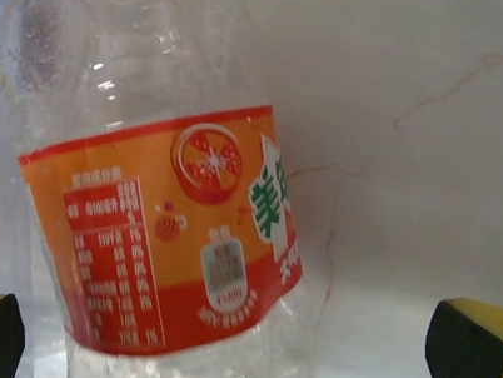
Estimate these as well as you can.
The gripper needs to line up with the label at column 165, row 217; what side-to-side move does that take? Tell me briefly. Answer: 1.0cm to the left, roughly.
